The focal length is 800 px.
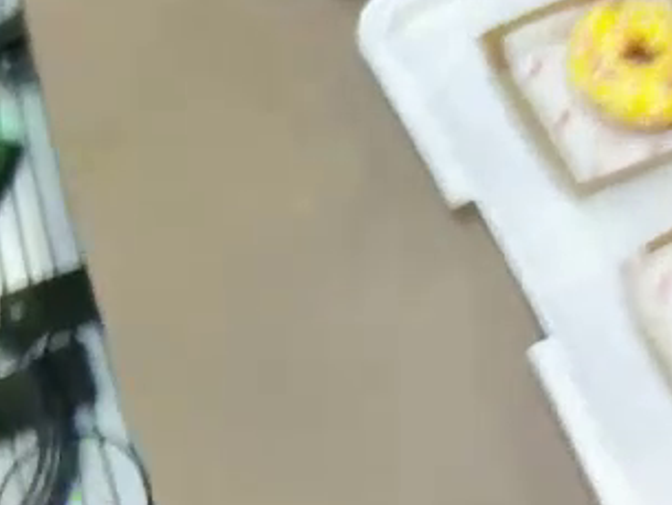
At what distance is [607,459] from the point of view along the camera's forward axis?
39.2cm

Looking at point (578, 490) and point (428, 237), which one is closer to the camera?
point (578, 490)

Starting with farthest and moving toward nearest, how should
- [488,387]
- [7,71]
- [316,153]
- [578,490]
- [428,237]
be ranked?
1. [7,71]
2. [316,153]
3. [428,237]
4. [488,387]
5. [578,490]

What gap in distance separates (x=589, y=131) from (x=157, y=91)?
319 mm

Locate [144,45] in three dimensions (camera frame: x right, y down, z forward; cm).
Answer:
(-15.3, -17.0, 62.4)

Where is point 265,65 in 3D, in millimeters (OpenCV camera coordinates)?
(-51, -139, 581)

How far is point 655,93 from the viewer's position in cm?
45.9

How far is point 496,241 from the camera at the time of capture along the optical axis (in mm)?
479

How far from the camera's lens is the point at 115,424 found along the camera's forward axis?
2.135 feet

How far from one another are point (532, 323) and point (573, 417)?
0.225 feet

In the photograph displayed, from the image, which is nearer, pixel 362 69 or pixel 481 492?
pixel 481 492

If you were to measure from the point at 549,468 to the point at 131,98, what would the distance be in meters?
0.410

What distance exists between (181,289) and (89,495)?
238mm

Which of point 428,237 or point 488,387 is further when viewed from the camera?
point 428,237

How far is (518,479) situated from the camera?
1.376ft

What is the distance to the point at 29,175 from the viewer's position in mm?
797

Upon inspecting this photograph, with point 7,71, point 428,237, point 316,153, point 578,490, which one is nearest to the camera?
point 578,490

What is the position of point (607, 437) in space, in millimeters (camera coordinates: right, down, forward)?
(146, 96, 402)

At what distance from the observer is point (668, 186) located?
460 millimetres

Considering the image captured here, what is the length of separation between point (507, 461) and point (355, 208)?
18.7 centimetres

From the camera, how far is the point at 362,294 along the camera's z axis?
487mm

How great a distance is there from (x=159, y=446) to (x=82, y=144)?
0.253m

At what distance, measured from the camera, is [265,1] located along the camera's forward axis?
61.0cm
